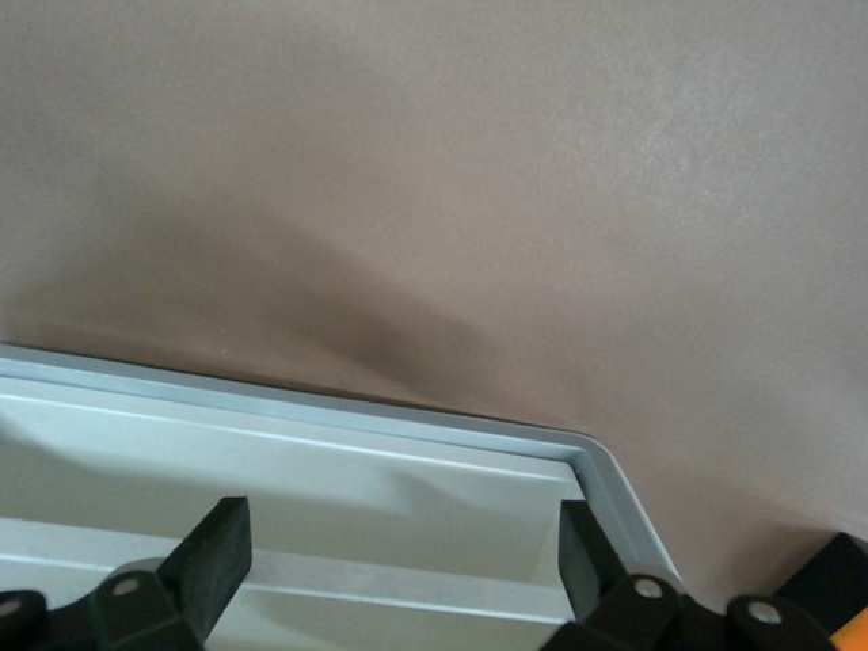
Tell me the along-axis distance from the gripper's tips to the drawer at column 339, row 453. 1.6 inches
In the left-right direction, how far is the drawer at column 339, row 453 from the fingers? left by 1.1 inches
